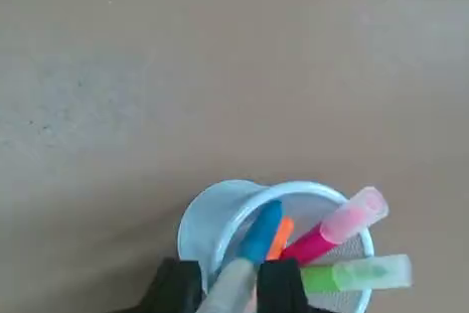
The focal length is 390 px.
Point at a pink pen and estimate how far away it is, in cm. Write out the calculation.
Location: (366, 206)
Edges: (325, 218), (342, 243)
Size in the image = √((342 − 325)² + (243 − 218)²) = 30 px
True size ≈ 1.5 cm
Distance = focal length × true size ÷ size in the image = 390 × 1.5 ÷ 30 = 19.5 cm
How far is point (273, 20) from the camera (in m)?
0.290
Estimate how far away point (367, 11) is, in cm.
32.2
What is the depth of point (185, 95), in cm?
26.4
